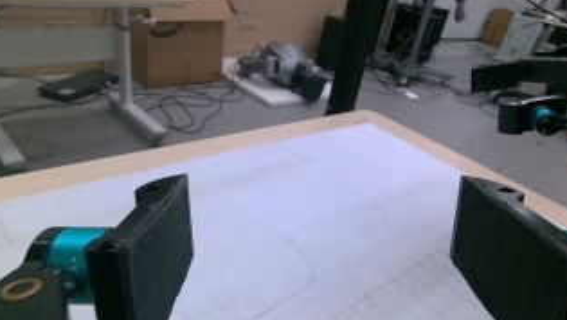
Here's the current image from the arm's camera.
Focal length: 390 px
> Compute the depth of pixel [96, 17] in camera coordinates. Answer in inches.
81.6 in
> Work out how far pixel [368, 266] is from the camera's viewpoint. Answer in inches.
14.1 in
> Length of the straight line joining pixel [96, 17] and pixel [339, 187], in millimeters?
2062 mm
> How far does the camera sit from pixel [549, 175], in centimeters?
222.2 cm
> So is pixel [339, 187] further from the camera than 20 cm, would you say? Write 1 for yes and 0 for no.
1
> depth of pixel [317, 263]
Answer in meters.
0.353 m
